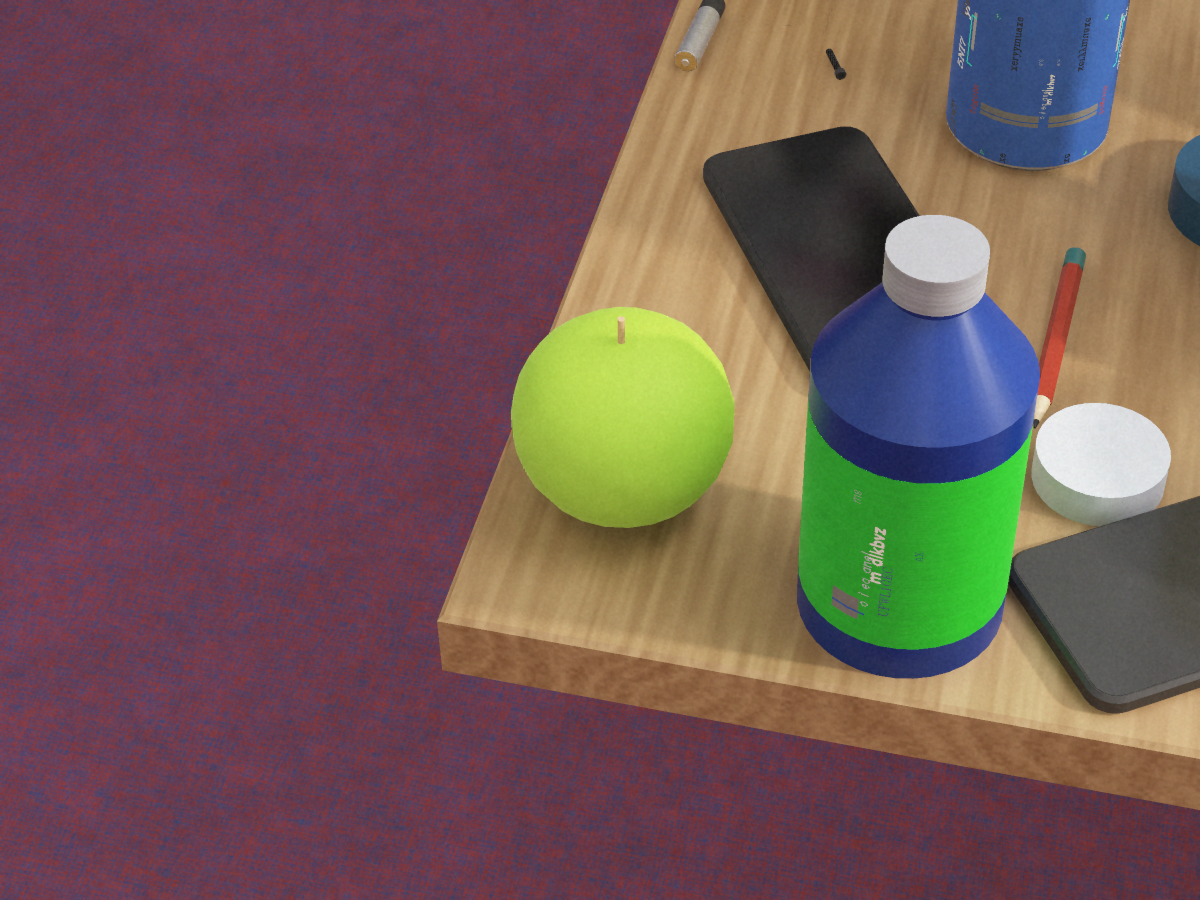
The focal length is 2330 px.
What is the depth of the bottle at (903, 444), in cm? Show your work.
Physical size ≈ 6.7 cm
Opposite edges: (806, 430), (1026, 462)
Size in the image = √((1026 - 806)² + (462 - 430)²) = 222 px
Depth = focal length × physical size / size in the image = 2330 × 6.7 / 222 = 70.3 cm
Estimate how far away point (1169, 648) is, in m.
0.754
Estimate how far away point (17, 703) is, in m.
1.622
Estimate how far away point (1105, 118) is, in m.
0.934
